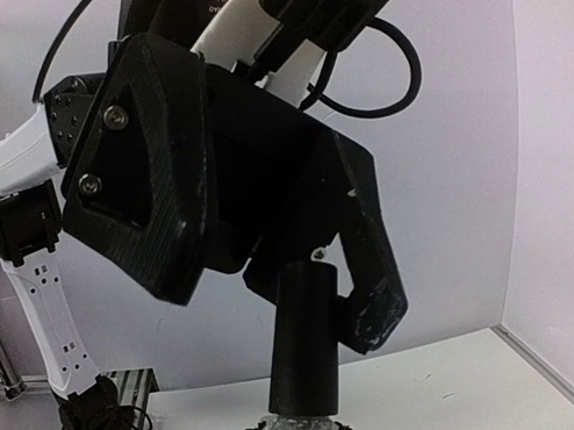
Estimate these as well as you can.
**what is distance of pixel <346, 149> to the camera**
Somewhere near 13.6 centimeters.

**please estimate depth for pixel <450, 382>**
Maybe 61.8 centimeters.

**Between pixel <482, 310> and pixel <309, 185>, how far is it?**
roughly 77.8 centimeters

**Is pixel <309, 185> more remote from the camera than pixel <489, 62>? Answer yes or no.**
no

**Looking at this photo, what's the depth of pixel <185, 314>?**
It's 67.3 centimeters away.

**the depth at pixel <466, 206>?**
Pixel <466, 206> sits about 69.7 centimeters away.

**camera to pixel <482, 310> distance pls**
About 76.6 centimeters.

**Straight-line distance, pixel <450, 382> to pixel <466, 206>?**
They're about 32.5 centimeters apart.

